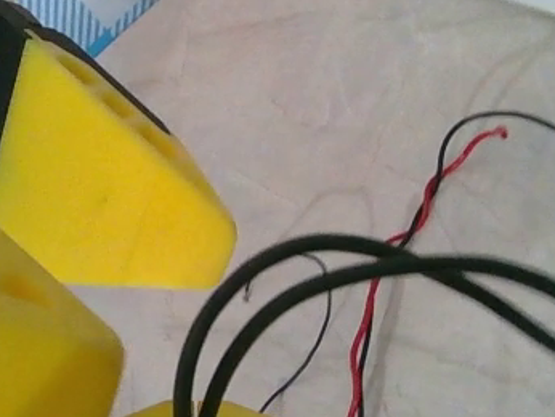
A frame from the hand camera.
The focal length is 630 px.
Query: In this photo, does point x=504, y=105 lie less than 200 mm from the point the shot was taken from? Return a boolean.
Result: false
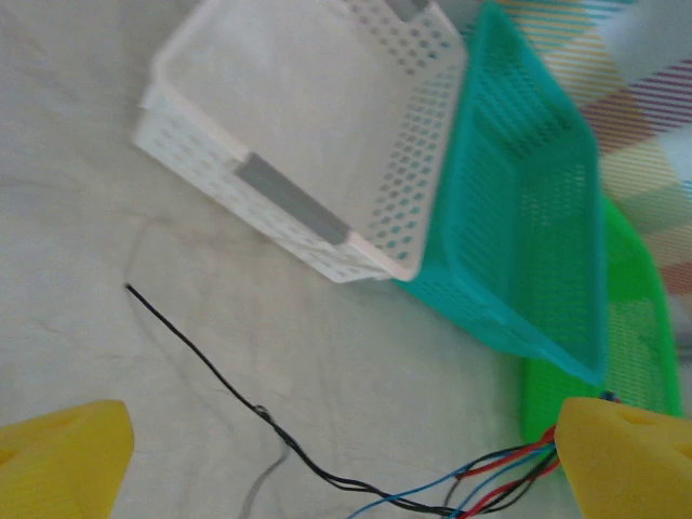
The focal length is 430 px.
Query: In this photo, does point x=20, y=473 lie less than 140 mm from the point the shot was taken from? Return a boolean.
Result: true
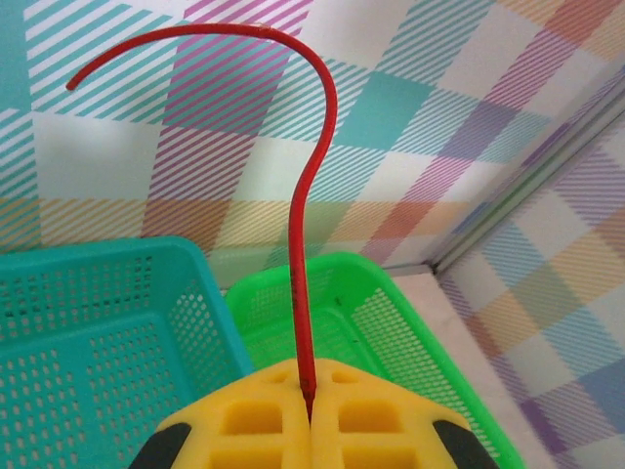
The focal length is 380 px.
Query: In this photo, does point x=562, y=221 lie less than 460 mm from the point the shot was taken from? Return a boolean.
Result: false
